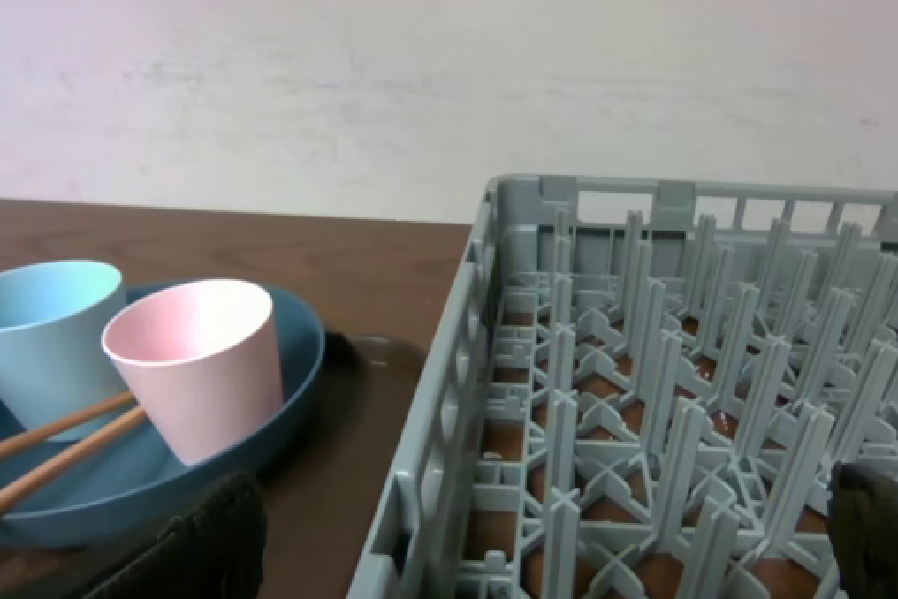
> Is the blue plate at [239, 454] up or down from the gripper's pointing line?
down
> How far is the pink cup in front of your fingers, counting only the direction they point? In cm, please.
14.8
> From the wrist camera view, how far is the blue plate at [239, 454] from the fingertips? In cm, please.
23.6
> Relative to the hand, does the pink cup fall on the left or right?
left
